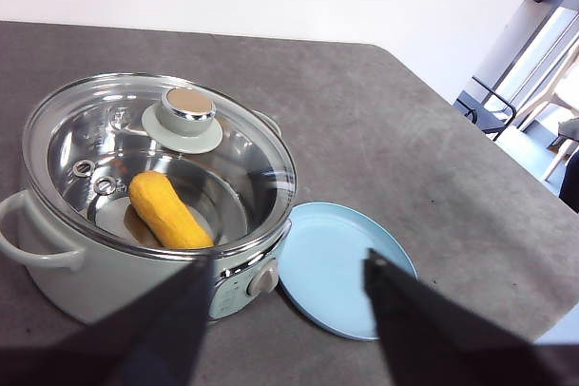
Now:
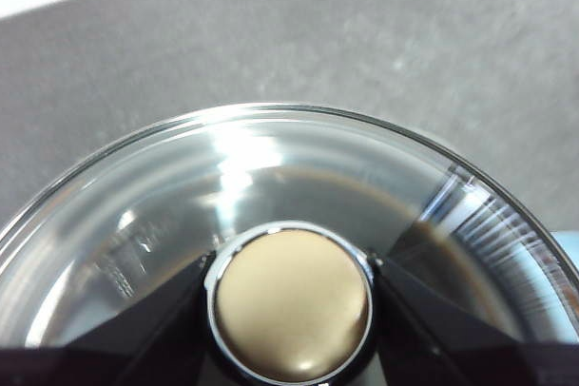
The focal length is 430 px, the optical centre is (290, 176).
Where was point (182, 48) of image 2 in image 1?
[140, 71]
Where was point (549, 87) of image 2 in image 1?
[357, 151]
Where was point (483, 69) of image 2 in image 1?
[323, 132]
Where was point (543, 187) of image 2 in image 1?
[338, 192]
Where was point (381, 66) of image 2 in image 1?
[264, 114]
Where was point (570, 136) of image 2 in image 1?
[361, 174]
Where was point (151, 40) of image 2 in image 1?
[121, 61]
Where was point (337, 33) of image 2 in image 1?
[241, 92]
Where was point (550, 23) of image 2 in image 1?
[369, 122]
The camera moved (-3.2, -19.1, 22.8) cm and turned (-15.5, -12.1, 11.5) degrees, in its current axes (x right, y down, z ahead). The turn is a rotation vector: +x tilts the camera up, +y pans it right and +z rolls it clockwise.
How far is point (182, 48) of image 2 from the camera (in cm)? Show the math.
Same point in image 1: (140, 71)
Lens distortion: small
Corrected for the turn = (140, 71) rotated by (15.5, 12.1, -11.5) degrees = (196, -28)
Disparity in y = -28 - 48 = -76 px
Pixels from centre = -28 - 176 = -204 px
Depth = (focal length × move down - pixels from centre × move ahead) / disparity = (430 × (-19.1) - (-204) × 22.8) / (-76) = (-8213 - (-4651.2)) / (-76) = -3561.8 / (-76) = 46.9 cm
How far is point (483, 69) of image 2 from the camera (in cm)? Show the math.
Same point in image 1: (323, 132)
Lens distortion: small
Corrected for the turn = (323, 132) rotated by (15.5, 12.1, -11.5) degrees = (400, -12)
Disparity in x = 400 - 483 = -83 px
Pixels from centre = 400 - 290 = 110 px
Depth = (focal length × move right - pixels from centre × move ahead) / disparity = (430 × (-3.2) - 110 × 22.8) / (-83) = (-1376 - 2508) / (-83) = -3884 / (-83) = 46.8 cm
